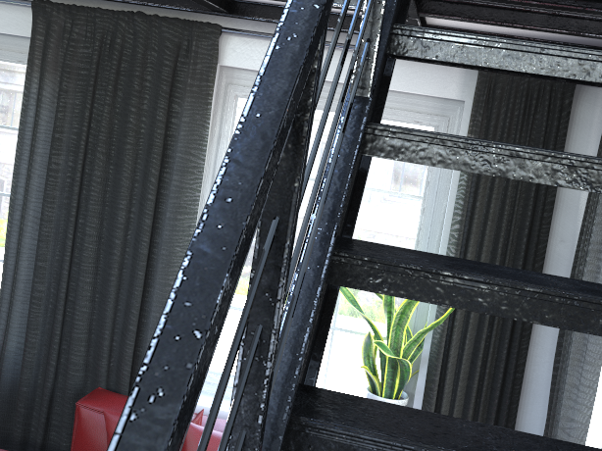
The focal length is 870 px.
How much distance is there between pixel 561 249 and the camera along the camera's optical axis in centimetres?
384

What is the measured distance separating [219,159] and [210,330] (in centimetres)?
366

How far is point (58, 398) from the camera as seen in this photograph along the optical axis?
424 cm

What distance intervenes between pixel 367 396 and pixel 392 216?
835 millimetres

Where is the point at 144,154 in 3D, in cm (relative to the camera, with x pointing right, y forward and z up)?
(-73, 401, 33)

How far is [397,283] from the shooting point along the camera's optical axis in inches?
47.0

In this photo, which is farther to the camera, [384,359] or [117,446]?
[384,359]

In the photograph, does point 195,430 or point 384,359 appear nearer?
point 195,430

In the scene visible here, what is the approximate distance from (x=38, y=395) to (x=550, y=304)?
11.7ft

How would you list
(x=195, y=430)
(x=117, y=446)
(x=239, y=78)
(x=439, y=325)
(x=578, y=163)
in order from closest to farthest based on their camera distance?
(x=117, y=446), (x=578, y=163), (x=195, y=430), (x=439, y=325), (x=239, y=78)

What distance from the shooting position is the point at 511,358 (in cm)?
382

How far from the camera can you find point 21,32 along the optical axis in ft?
13.6

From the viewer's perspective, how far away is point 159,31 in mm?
3942

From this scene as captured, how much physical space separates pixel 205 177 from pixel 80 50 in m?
0.84

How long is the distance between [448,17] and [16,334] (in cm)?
259

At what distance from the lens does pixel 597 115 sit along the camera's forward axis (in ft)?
12.3

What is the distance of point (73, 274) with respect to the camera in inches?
164

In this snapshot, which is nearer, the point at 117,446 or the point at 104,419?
the point at 117,446

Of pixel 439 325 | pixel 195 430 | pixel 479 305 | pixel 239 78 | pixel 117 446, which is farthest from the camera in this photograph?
pixel 239 78

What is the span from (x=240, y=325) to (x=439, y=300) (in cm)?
51

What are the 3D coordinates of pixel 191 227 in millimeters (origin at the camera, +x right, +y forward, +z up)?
(-512, 4058, -11)

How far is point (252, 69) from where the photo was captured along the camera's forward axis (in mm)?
3987

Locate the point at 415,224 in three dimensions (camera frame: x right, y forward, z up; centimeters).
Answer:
(53, 408, 1)
